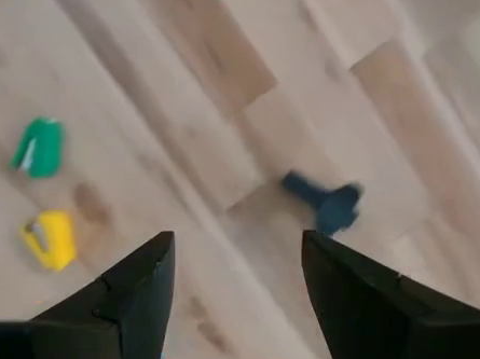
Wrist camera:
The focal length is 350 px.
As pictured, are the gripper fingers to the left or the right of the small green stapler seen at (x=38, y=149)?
right
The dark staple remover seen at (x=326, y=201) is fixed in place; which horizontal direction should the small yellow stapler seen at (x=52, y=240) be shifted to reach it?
right
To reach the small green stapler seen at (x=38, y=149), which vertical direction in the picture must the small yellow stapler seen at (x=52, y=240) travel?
up
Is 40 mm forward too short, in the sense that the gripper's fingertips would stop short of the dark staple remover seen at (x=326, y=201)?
yes
